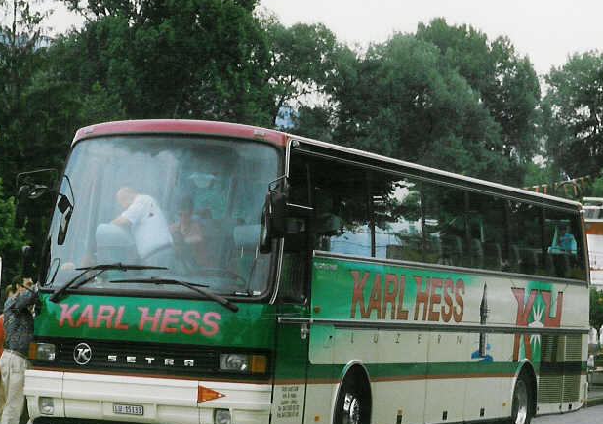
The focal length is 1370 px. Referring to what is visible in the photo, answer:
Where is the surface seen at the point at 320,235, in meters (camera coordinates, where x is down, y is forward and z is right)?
(0.23, 13.37, 0.19)

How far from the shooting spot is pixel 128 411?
12083mm

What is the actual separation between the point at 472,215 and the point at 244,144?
18.1ft

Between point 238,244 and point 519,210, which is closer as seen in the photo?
point 238,244

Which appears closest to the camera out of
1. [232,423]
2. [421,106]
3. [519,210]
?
[232,423]

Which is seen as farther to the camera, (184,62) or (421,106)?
(421,106)

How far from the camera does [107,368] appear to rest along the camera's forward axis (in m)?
12.3

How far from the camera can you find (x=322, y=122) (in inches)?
2434

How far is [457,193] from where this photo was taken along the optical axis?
56.2ft

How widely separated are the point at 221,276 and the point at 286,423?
1509mm

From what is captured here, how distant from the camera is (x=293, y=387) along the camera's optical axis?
12.6 metres

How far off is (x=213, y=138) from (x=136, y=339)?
1997 millimetres

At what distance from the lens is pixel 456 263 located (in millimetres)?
16848

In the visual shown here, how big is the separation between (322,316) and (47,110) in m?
43.0

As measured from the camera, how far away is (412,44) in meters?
63.7

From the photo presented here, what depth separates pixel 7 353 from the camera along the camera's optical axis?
13963 millimetres

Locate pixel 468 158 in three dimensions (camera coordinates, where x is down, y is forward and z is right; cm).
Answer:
(-237, 6149, 748)

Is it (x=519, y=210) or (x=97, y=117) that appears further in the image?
(x=97, y=117)

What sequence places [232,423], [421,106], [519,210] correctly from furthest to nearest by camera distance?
[421,106] > [519,210] > [232,423]

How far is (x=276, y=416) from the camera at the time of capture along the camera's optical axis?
1228 centimetres

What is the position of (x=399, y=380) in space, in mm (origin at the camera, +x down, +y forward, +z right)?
(1882, 15307, 1097)

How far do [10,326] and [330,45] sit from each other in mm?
48538

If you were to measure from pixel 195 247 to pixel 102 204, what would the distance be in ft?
3.64
